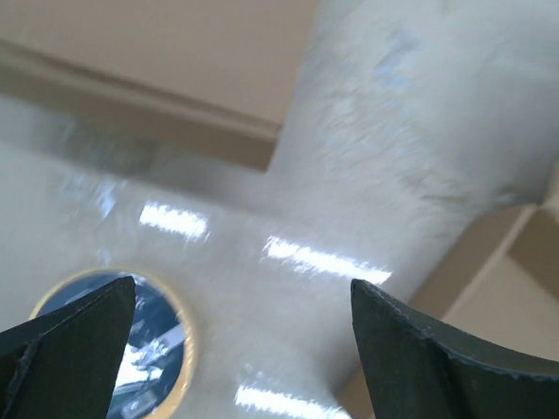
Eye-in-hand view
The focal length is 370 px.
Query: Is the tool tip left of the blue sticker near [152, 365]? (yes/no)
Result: No
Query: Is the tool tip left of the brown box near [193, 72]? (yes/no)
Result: No
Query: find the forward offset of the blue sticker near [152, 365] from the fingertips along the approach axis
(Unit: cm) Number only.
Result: 0.7
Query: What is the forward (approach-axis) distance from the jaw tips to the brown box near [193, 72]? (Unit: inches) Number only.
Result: 3.2
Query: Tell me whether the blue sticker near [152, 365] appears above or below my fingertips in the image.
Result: Below
